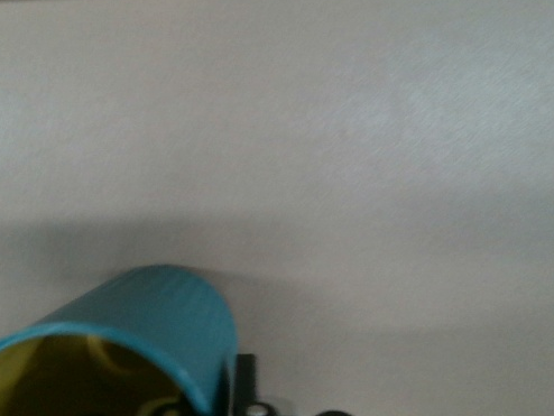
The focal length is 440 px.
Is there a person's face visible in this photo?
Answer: No, no face is visible.
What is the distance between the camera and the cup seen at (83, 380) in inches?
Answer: 7.3 inches
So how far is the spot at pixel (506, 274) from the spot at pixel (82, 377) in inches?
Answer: 7.8 inches
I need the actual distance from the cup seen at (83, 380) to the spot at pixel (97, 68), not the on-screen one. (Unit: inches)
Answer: 5.5 inches
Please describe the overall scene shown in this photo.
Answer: A blue cylindrical object resembling a cup, with a yellow interior, appears at the lower left against a plain, pale grey surface. Small black parts are partly visible along the bottom edge, and soft shadows fall across the surface. The rest of the view is largely empty.
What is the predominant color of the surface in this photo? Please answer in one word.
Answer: Grey
